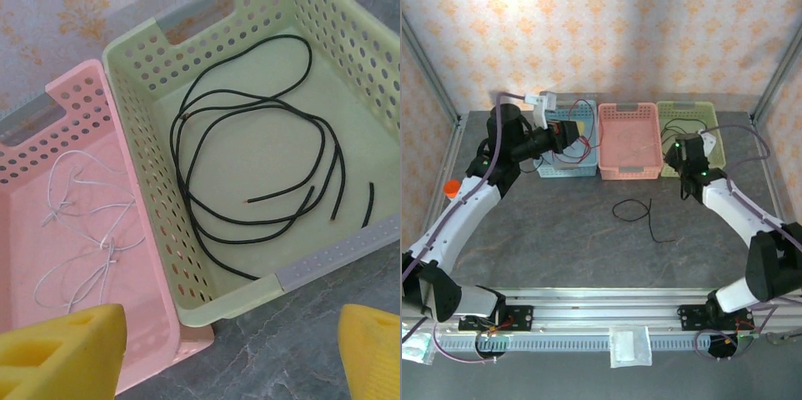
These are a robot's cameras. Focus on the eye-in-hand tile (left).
How far must the end effector move forward until its tips are level with the green basket @ (347,245), in cm?
=> 7.6
Looking down from my wrist, is the pink basket @ (21,122) off to my left? Reply YES or NO.
=> YES
what sideways move puts the gripper in line with the green basket @ (347,245), in cm?
=> right: 6.1
Range to the pink basket @ (21,122), in cm?
=> 33.8
